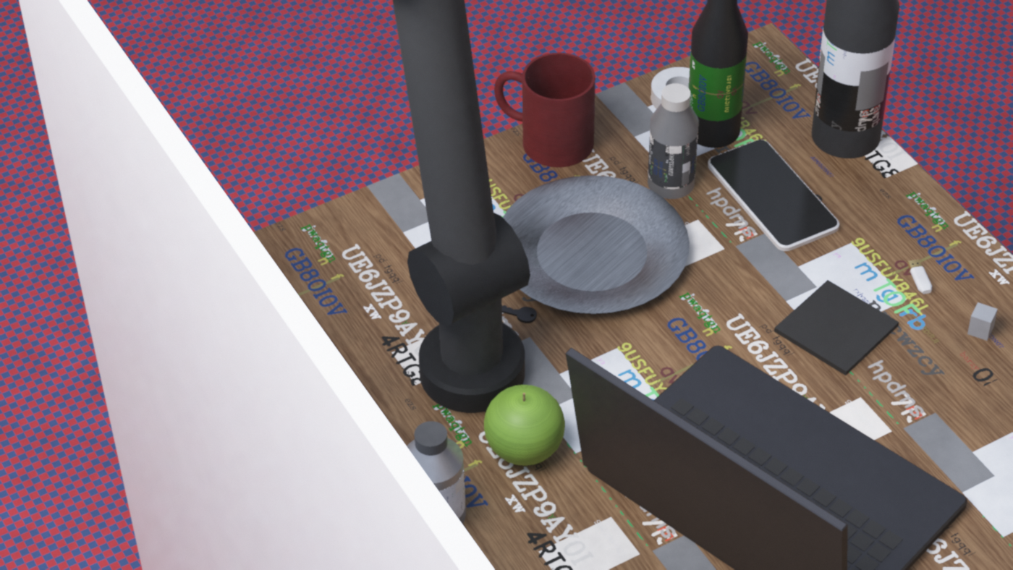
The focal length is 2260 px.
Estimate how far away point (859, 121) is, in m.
2.434
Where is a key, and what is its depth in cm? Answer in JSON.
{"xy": [522, 313], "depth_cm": 231.6}
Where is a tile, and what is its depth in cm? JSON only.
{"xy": [836, 327], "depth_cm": 229.3}
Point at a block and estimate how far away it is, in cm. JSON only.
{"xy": [982, 321], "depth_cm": 227.1}
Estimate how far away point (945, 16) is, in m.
3.998
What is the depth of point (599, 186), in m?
2.428
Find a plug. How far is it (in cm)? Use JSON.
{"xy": [920, 276], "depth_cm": 233.8}
